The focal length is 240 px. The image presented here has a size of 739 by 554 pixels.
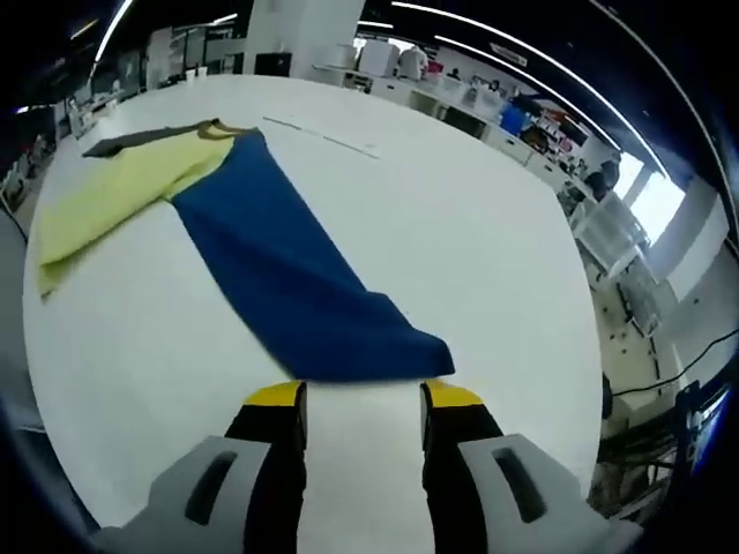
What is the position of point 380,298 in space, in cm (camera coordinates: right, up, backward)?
(1.2, -1.5, -18.2)

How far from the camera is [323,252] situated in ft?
0.681

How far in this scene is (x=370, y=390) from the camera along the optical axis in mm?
145

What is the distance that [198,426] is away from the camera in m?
0.101

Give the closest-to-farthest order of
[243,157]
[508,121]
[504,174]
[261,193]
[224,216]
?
[224,216]
[261,193]
[243,157]
[504,174]
[508,121]

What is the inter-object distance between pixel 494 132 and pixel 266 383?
7.400 ft

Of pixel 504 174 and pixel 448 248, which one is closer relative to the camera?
pixel 448 248

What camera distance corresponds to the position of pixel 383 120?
0.540 meters

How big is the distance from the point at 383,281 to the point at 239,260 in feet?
0.399

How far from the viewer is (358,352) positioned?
0.156m

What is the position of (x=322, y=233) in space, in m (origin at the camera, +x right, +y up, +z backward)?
(-0.039, 0.041, -0.221)

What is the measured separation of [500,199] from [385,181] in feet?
0.808

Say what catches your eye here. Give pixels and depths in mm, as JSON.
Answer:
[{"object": "blue cuff", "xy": [397, 353], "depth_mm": 159}]

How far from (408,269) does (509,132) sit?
2.255 m

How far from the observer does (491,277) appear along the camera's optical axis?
242 millimetres

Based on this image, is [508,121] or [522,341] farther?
[508,121]

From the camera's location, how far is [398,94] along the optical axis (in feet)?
5.766

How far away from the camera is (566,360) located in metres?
0.191
